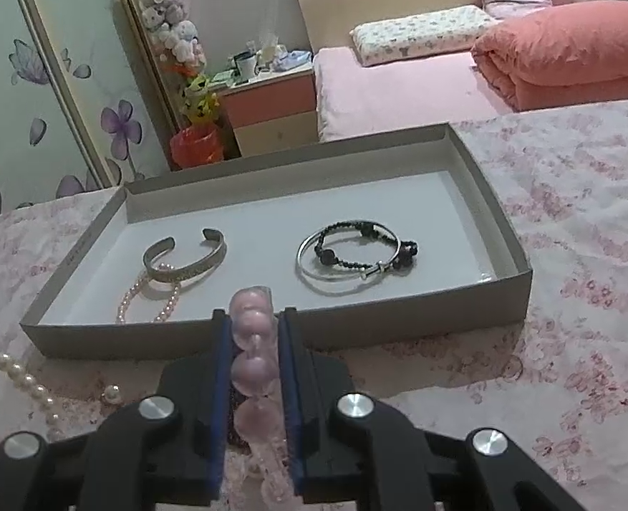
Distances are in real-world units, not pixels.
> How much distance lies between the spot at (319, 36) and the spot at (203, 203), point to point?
192 centimetres
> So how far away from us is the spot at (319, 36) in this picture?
201 centimetres
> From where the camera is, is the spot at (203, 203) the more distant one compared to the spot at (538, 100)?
No
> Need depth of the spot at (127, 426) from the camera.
7 centimetres
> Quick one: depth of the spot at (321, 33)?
201 centimetres
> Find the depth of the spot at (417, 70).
155 centimetres
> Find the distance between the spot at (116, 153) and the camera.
175 centimetres
